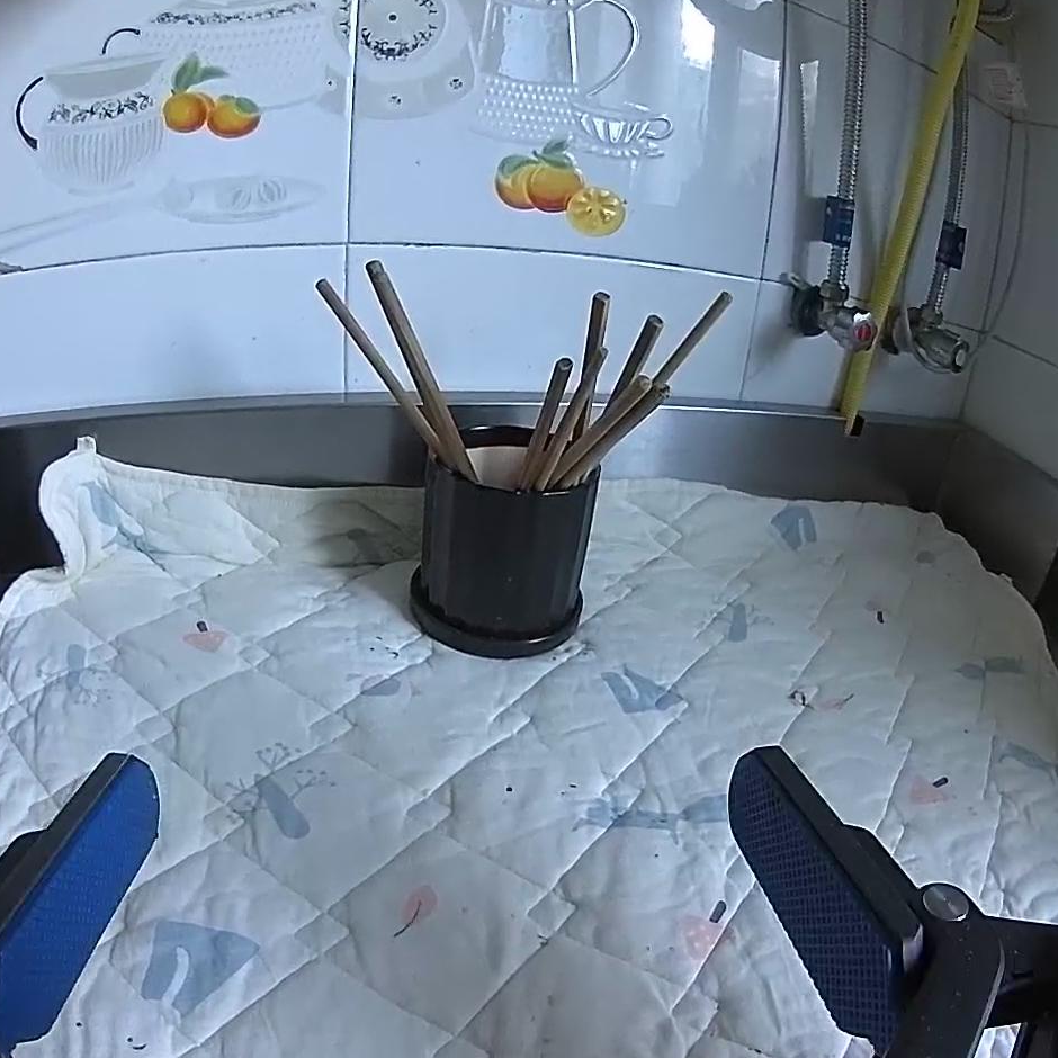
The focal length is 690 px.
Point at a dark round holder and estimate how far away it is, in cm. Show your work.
Position in the image: (498, 580)
Edge pixels: (421, 546), (582, 568)
Span in pixels = sqrt((582 - 421)^2 + (568 - 546)^2) = 162 px
Actual span: about 9.9 cm
Depth = focal length * actual span / span in pixels = 690 * 9.9 / 162 = 42.2 cm
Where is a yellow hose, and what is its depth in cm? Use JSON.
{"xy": [891, 266], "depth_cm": 47.8}
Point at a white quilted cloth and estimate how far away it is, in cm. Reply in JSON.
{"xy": [441, 951], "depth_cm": 24.8}
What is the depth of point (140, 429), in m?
0.443
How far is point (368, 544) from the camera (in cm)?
50.3
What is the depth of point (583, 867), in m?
0.288
